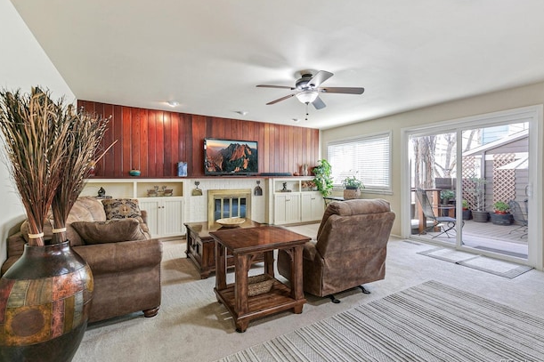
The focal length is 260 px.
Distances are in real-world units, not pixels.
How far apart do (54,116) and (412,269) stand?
3.87 meters

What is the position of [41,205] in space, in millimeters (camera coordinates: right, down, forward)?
(-1393, 145, 1577)

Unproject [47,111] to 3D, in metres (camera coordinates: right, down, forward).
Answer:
(-1.30, -0.40, 1.51)

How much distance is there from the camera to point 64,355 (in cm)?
147

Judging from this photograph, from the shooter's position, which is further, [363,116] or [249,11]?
[363,116]

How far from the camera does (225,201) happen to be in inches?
219

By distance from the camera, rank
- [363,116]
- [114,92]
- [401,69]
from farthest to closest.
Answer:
[363,116] → [114,92] → [401,69]

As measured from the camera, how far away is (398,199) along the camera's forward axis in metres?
5.06

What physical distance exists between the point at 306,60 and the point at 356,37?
593 millimetres

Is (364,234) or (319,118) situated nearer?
(364,234)

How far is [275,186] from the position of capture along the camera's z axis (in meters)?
6.37

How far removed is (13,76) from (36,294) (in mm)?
1647

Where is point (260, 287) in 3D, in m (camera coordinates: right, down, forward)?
(-0.11, 0.98, 2.39)

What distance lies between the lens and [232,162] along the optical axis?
18.7 ft

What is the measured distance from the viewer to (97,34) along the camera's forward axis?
7.57 feet

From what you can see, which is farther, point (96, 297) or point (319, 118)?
point (319, 118)

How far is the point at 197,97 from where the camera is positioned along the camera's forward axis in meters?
4.18

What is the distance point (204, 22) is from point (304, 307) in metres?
2.60

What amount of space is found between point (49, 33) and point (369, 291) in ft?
12.6

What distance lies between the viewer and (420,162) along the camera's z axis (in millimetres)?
4819

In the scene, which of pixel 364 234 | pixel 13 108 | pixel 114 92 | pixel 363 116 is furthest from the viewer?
pixel 363 116

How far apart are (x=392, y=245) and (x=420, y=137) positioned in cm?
208

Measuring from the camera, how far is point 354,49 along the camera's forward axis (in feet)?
8.39
